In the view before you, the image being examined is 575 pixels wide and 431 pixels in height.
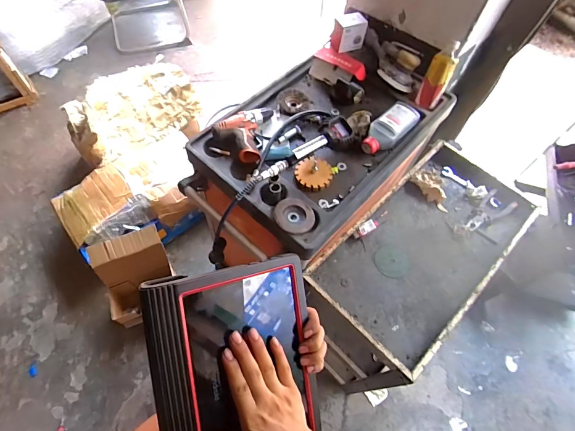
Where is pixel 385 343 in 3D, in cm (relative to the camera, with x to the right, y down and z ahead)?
(22.6, 29.8, 81.8)

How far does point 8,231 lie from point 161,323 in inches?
64.37

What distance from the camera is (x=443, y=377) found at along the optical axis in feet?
4.045

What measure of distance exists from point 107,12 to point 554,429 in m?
2.860

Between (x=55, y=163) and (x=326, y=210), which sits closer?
(x=326, y=210)

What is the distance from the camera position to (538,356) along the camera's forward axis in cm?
119.0

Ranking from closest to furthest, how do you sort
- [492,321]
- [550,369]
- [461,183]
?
[461,183], [550,369], [492,321]

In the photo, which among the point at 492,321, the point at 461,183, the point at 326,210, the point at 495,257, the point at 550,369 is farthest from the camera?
the point at 492,321

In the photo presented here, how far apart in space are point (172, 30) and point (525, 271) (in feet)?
7.544

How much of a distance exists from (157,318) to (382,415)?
114.5 cm

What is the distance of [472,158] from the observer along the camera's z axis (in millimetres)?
1607

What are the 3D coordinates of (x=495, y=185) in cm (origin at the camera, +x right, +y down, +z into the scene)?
(55.7, -8.0, 96.4)

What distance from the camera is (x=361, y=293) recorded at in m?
0.889

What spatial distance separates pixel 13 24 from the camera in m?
1.727

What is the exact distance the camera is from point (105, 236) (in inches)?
52.81

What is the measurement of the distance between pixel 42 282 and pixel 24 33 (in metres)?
1.353

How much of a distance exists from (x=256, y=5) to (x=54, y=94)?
129.0cm

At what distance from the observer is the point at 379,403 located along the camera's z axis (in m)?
1.228

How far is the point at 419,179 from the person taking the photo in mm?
1022

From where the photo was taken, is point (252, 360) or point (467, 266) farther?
point (467, 266)

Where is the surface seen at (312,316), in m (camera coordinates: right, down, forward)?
(0.033, 0.138, 0.473)

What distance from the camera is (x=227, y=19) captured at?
2.113 m

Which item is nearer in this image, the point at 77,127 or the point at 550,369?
the point at 550,369
